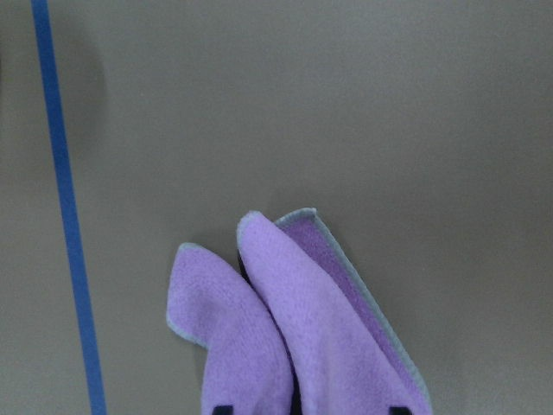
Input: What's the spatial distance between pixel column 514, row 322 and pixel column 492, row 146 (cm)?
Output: About 9.3 centimetres, straight-line.
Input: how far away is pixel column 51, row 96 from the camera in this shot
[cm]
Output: I'd say 23.9 centimetres.
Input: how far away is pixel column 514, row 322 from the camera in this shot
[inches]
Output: I'd say 8.3 inches.
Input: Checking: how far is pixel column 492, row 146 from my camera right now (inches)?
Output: Pixel column 492, row 146 sits about 8.2 inches away.
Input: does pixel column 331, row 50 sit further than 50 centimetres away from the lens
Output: No.
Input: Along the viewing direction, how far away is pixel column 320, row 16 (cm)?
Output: It's about 21.7 centimetres away.
